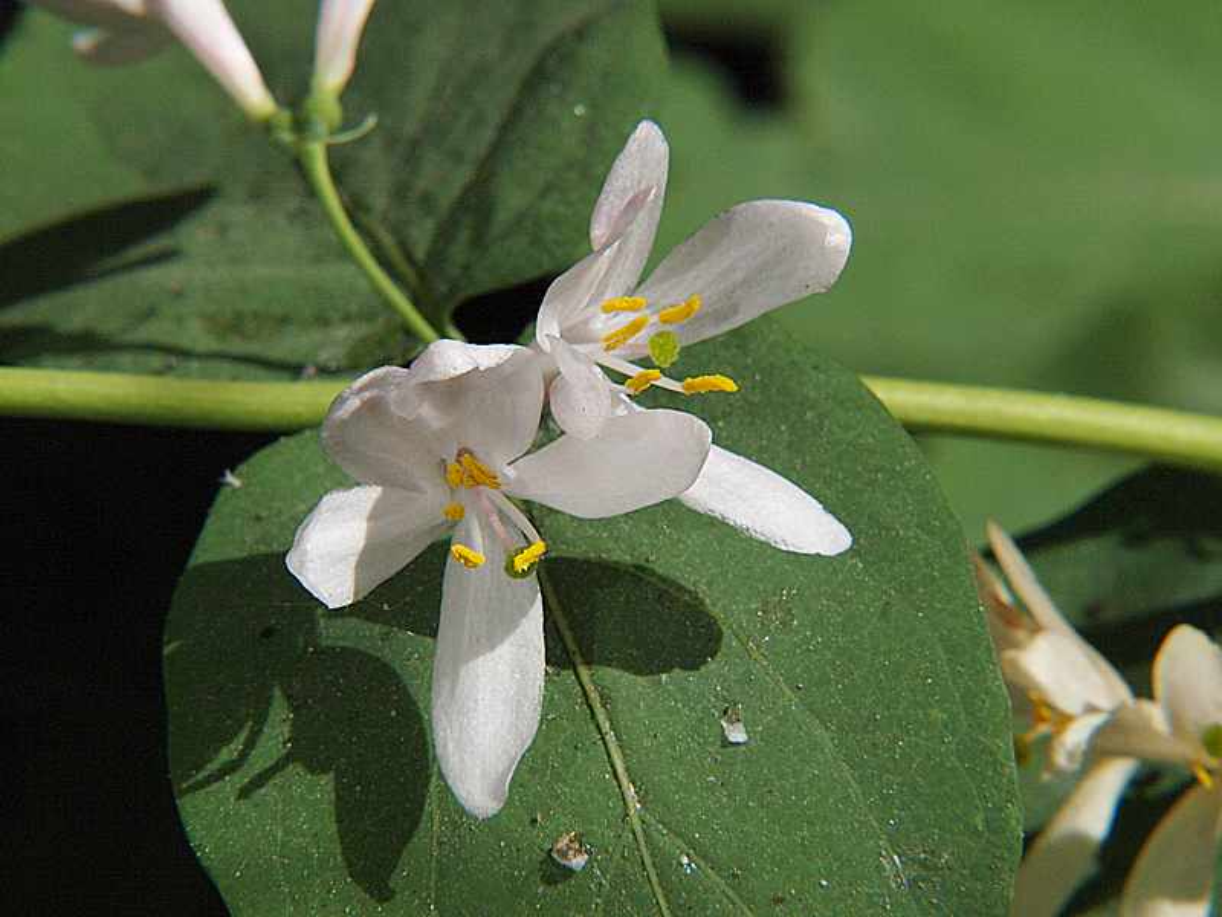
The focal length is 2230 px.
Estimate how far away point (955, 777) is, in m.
0.099
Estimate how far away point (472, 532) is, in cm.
9.8
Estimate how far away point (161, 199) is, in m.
0.131
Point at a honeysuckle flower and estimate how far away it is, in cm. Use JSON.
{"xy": [494, 552], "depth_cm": 9.9}
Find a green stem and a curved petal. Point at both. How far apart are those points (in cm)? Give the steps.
Green stem: pixel (355, 240), depth ≈ 11.4 cm
Curved petal: pixel (484, 673), depth ≈ 9.6 cm
Offset across the image ≈ 2.2 cm
Depth offset = 11.4 − 9.6 = 1.8 cm
Total distance = √(offset across the image² + depth offset²) = √(2.2² + 1.8²) = 2.8 cm
